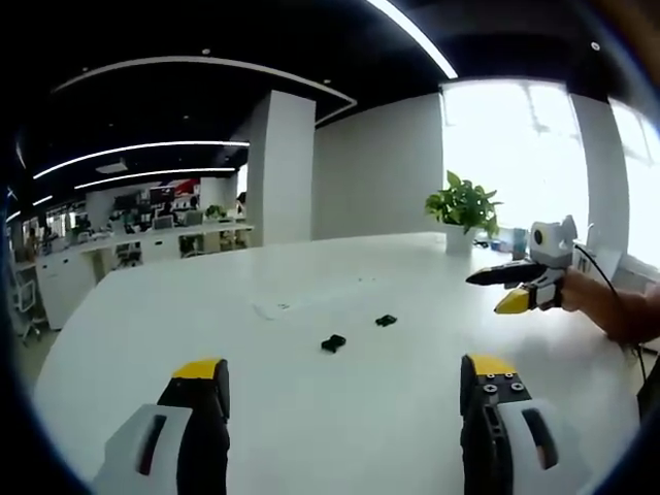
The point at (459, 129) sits 1.964 meters from the camera.
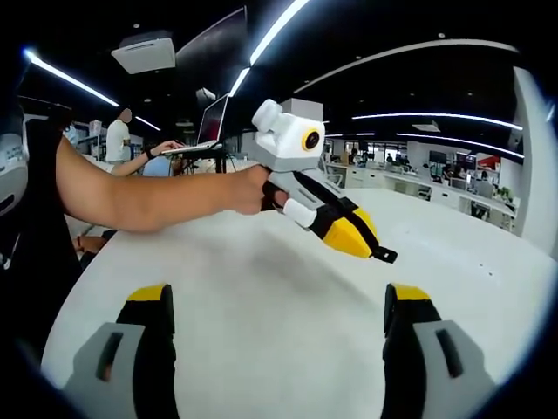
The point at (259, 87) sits 3.818 meters from the camera.
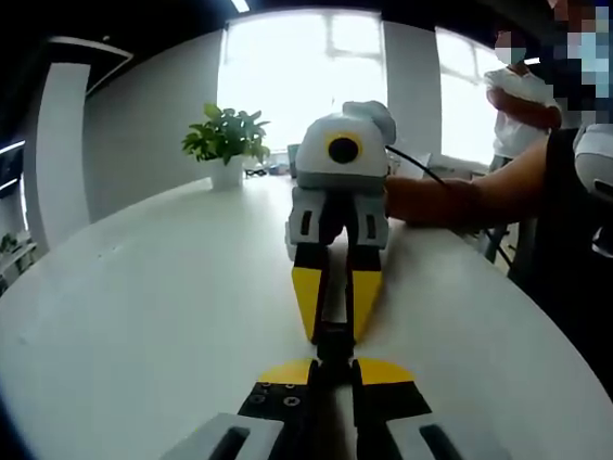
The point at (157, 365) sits 0.115 meters from the camera.
